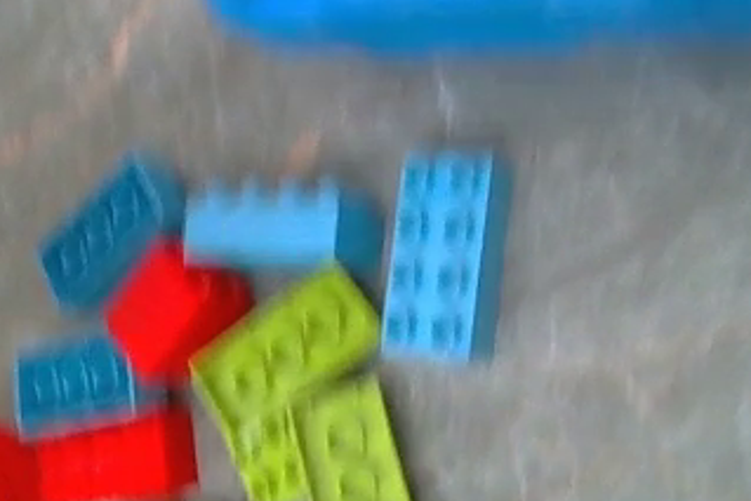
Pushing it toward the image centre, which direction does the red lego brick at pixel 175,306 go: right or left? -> right
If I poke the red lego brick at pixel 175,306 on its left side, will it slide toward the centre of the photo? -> yes
